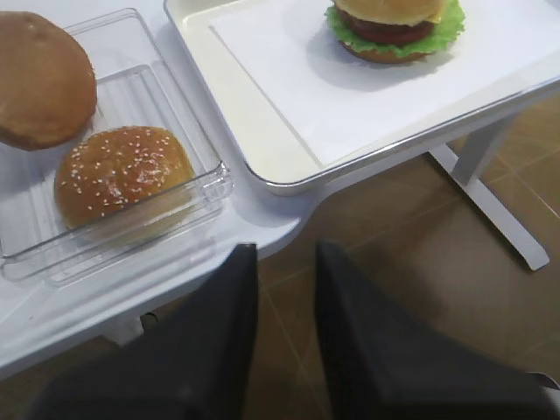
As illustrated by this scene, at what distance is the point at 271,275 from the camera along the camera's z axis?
1109mm

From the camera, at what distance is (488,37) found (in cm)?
38.8

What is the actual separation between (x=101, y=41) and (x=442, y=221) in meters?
1.004

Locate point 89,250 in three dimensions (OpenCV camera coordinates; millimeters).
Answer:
(-108, 34, 243)

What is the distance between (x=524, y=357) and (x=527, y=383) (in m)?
1.132

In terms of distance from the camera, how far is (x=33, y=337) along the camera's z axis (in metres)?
0.258

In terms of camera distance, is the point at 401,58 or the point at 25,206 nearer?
the point at 25,206

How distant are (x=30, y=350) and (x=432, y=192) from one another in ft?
3.716

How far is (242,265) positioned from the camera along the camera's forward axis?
0.332 ft

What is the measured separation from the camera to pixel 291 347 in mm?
1011

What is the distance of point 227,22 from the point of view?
1.355 ft

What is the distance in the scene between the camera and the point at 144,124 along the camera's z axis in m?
0.347

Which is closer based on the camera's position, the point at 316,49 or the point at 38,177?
the point at 38,177

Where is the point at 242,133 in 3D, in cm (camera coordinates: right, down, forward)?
(-3.0, -4.4, 33.6)

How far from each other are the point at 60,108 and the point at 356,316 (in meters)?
0.302

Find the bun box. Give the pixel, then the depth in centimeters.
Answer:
[132,237], 26.2 centimeters

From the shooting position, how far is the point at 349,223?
46.58 inches

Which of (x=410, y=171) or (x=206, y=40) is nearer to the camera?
(x=206, y=40)
